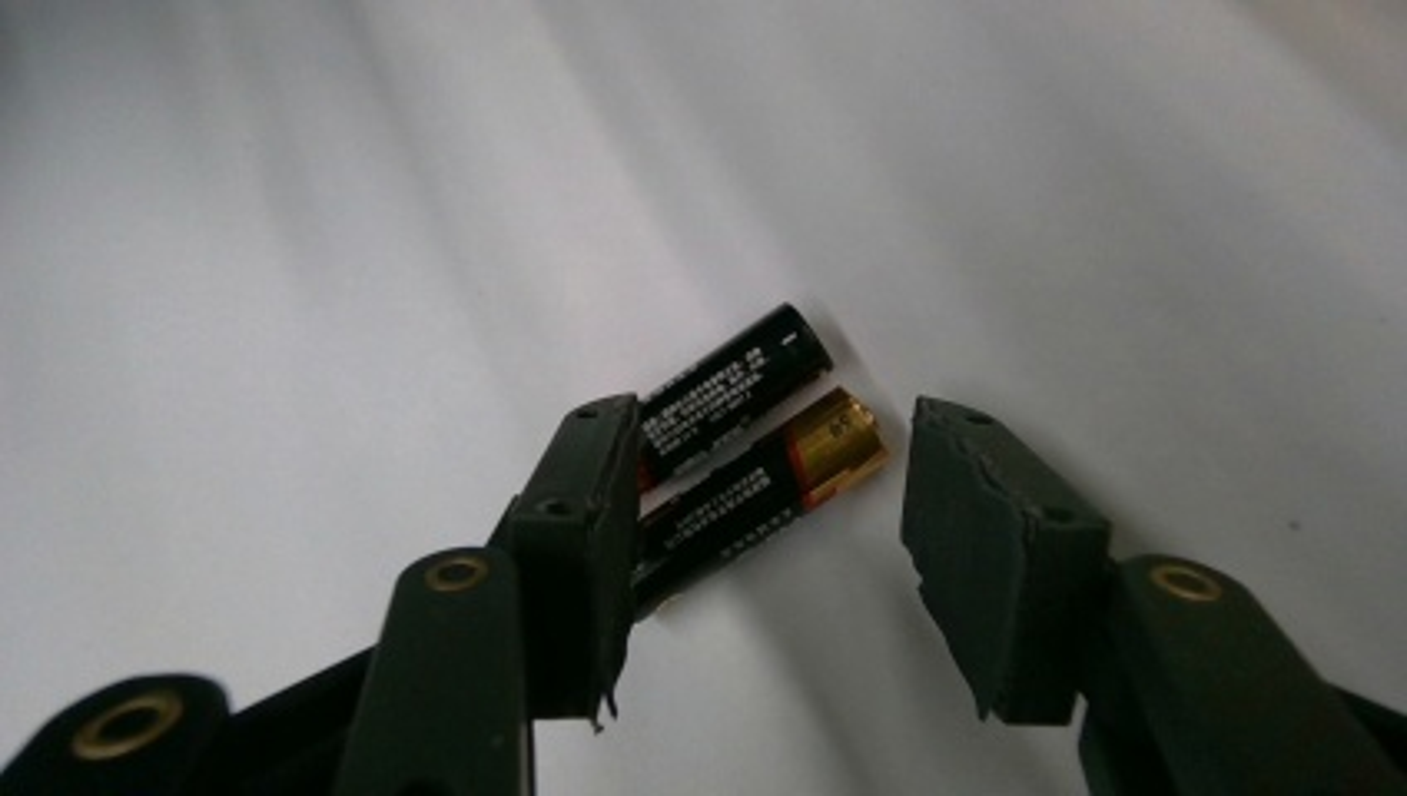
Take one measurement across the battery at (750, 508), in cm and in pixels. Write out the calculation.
Real size ≈ 1.3 cm
Edge pixels: (721, 465), (769, 536)
Apparent size = √((769 − 721)² + (536 − 465)²) = 86 px
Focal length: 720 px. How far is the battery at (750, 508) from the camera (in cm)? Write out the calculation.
Depth = focal length × real size / apparent size = 720 × 1.3 / 86 = 10.9 cm
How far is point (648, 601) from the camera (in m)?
0.114
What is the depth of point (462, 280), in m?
0.151
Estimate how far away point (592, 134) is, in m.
0.151
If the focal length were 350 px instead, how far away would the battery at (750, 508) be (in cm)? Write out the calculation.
Depth = focal length × real size / apparent size = 350 × 1.3 / 86 = 5.3 cm
